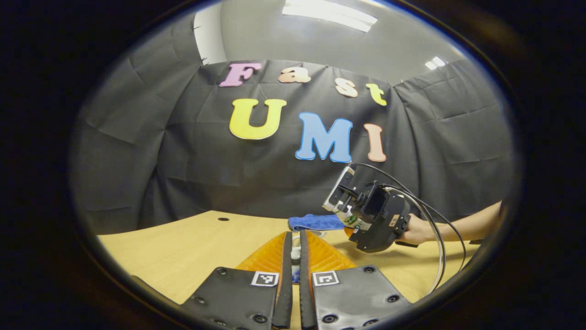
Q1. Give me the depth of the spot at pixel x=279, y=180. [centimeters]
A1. Roughly 79.4 cm.

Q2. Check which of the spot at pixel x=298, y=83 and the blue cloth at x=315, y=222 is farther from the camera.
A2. The spot at pixel x=298, y=83.

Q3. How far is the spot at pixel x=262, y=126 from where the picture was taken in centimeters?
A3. Roughly 79.8 cm.

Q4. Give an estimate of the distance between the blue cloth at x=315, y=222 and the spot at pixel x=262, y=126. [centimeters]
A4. Roughly 64.2 cm.

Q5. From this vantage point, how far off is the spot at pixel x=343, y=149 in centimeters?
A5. Roughly 86.4 cm.

